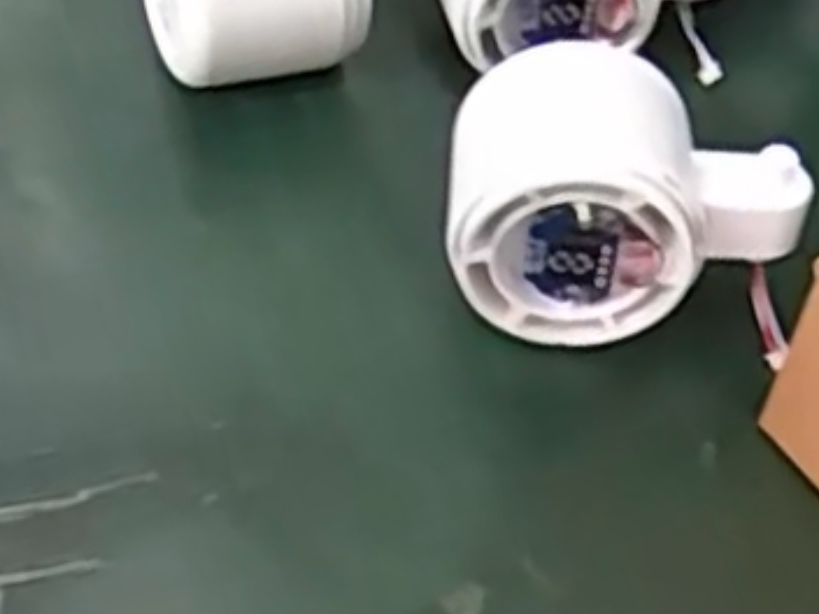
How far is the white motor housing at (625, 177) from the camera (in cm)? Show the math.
Endpoints: (448, 193), (815, 193)
Real size: about 9.0 cm
Apparent size = 815 - 448 = 367 px
Focal length: about 1420 px
Distance from the camera = focal length * real size / apparent size = 1420 * 9.0 / 367 = 34.8 cm
